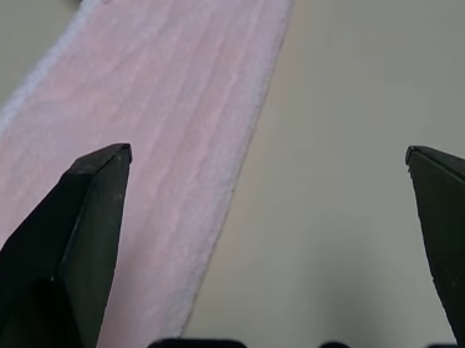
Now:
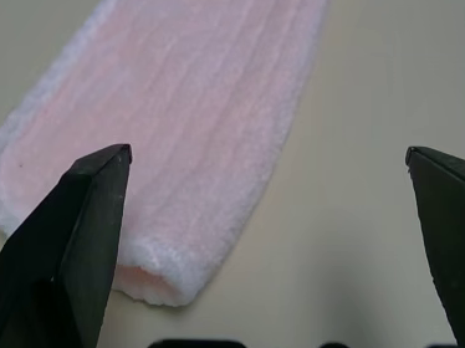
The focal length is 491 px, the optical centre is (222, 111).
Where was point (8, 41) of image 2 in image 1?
out of view
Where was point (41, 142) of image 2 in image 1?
out of view
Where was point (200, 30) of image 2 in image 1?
hidden
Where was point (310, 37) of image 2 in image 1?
[227, 177]
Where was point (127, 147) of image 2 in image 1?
on the gripper
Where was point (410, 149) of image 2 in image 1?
on the gripper
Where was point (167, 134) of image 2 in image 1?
hidden
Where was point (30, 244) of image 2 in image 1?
on the gripper
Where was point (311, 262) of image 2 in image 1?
out of view
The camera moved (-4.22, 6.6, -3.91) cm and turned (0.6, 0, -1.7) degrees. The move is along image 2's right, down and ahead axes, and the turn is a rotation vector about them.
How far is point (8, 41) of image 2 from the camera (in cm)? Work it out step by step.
In image 1: out of view, so can't triangulate
Depth by eye ~ 27.2 cm
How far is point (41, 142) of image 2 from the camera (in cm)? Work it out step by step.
In image 1: out of view, so can't triangulate
Depth by eye ~ 20.6 cm
